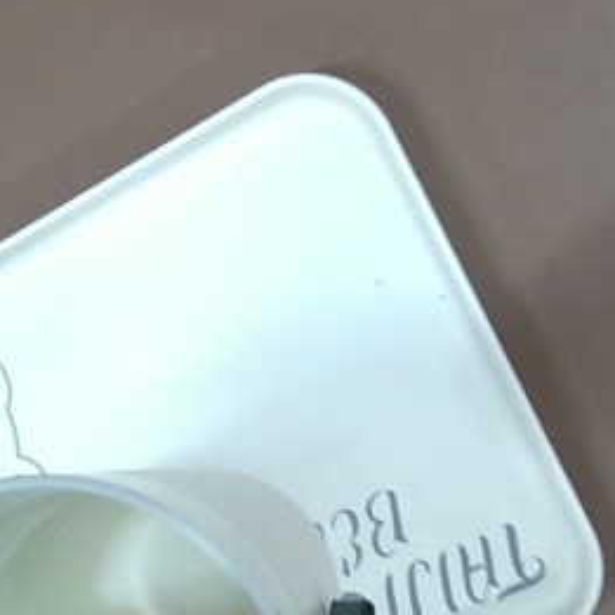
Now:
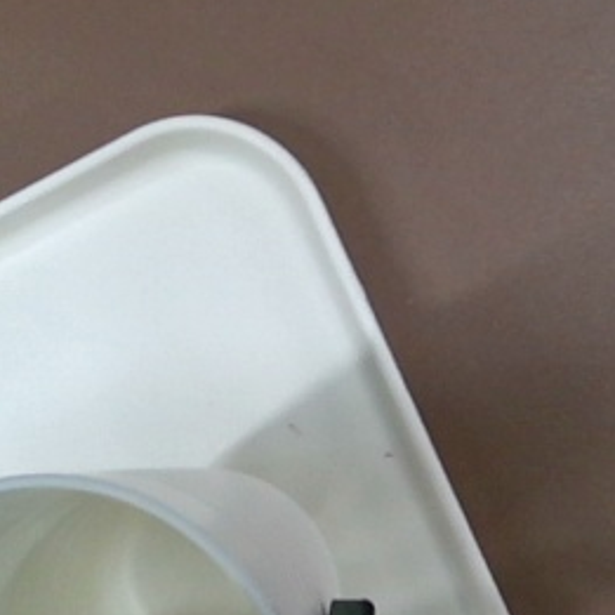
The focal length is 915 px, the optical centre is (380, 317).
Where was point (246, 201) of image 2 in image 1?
[341, 131]
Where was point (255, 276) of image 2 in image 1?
[350, 183]
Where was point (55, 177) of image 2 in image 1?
[212, 122]
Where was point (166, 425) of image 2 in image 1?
[294, 287]
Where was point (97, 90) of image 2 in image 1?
[234, 59]
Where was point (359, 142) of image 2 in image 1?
[417, 86]
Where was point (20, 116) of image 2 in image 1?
[181, 80]
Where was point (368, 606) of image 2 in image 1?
on the gripper
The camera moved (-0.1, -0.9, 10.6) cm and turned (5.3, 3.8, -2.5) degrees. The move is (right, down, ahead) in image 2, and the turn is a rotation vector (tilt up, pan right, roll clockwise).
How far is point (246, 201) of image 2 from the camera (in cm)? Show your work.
In image 1: (341, 131)
Lens distortion: small
Without the rotation = (341, 131) rotated by (-5.3, -3.8, 2.5) degrees = (287, 214)
Parallax in x = 287 - 246 = 41 px
Pixels from centre = 287 - 380 = -93 px
Depth = (focal length × move right - pixels from centre × move ahead) / parallax = (915 × (-0.1) - (-93) × 10.6) / 41 = (-91.5 - (-985.8)) / 41 = 894.3 / 41 = 21.8 cm
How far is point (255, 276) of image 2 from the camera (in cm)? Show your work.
In image 1: (350, 183)
Lens distortion: small
Without the rotation = (350, 183) rotated by (-5.3, -3.8, 2.5) degrees = (294, 266)
Parallax in x = 294 - 255 = 39 px
Pixels from centre = 294 - 380 = -86 px
Depth = (focal length × move right - pixels from centre × move ahead) / parallax = (915 × (-0.1) - (-86) × 10.6) / 39 = (-91.5 - (-911.6)) / 39 = 820.1 / 39 = 21.0 cm
